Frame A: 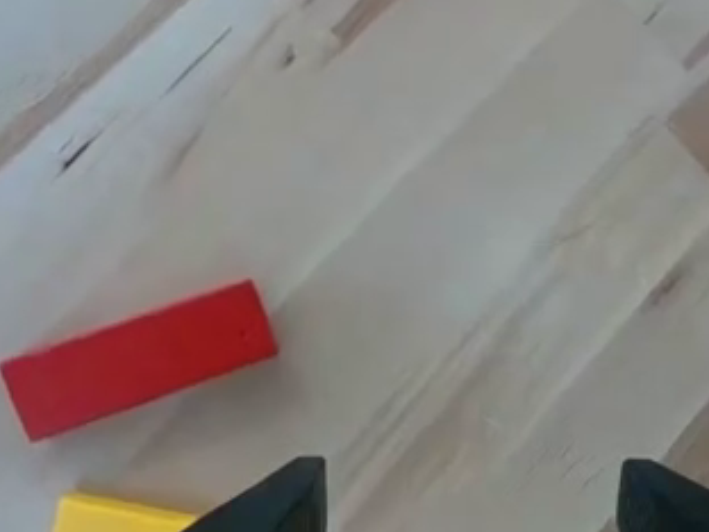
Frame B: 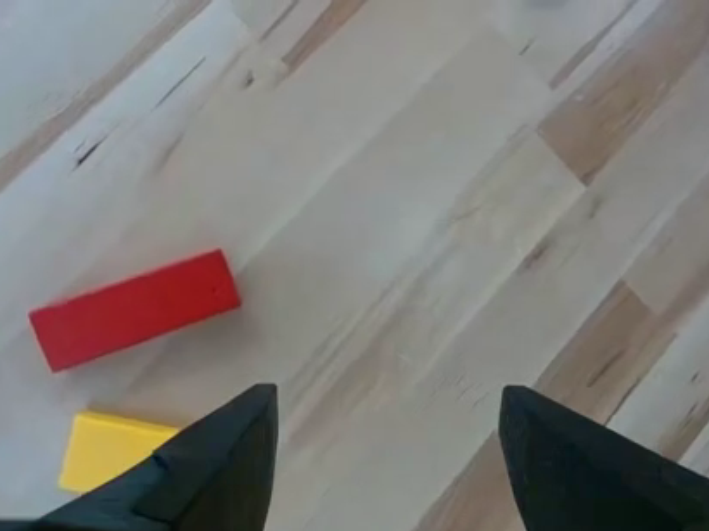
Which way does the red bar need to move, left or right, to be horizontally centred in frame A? Right.
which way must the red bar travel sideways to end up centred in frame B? Right.
